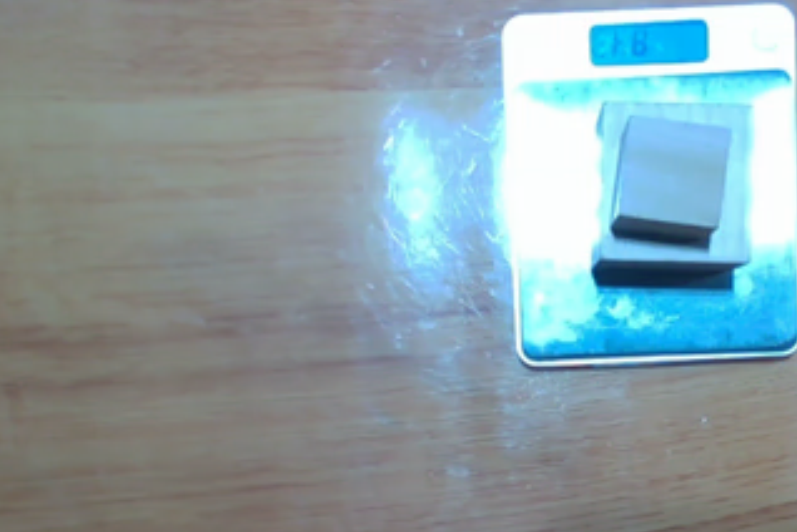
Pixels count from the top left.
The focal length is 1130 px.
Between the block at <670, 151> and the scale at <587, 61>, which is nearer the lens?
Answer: The block is in front.
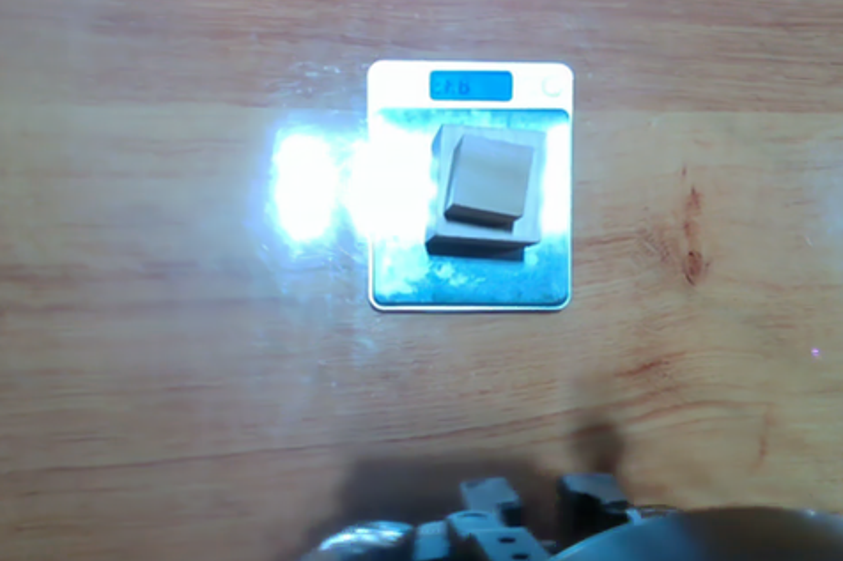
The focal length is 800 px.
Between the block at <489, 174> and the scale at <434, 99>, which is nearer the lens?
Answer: The block is in front.
